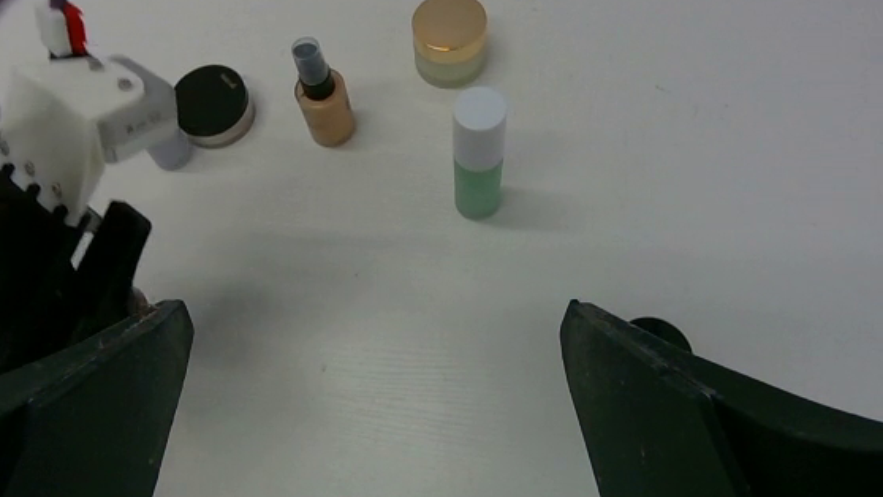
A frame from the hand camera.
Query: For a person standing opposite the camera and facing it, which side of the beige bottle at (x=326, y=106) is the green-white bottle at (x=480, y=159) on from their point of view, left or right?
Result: left
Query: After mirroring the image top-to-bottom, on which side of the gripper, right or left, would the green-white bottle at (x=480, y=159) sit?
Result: right
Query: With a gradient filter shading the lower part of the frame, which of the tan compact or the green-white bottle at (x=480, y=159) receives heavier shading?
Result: the green-white bottle
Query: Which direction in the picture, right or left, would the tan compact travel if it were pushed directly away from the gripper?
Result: right
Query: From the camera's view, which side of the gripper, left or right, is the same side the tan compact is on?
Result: right
